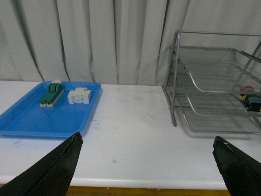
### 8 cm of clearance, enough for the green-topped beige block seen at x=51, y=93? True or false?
True

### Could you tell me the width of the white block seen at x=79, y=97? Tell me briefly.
Around 8.4 cm across.

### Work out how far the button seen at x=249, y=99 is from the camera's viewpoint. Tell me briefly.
I'd say 46.5 cm.

